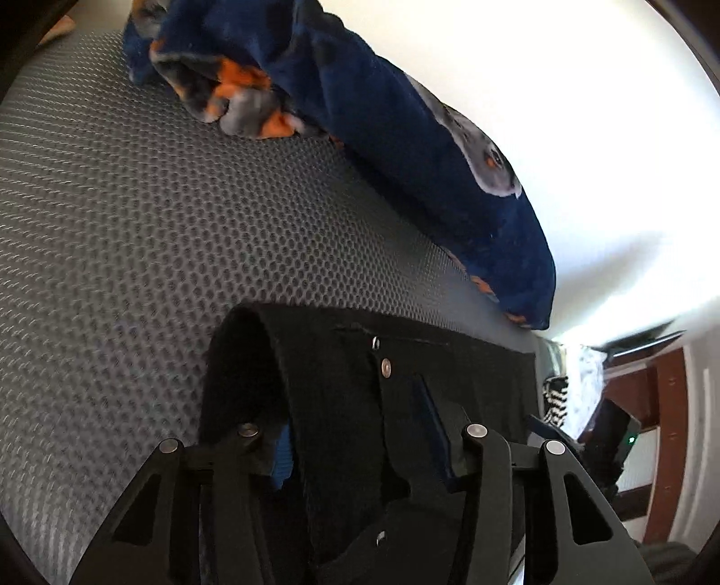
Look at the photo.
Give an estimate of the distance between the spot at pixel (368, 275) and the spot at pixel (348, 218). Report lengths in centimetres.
4.3 centimetres

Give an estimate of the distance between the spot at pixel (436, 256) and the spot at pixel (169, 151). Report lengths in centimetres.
25.0 centimetres

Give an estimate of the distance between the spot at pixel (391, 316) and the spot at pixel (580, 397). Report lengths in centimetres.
146.9 centimetres

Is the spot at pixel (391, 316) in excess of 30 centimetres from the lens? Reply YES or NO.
NO

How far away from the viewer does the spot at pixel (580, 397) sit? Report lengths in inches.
40.9 inches

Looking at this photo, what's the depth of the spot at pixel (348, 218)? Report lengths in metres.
0.188 metres

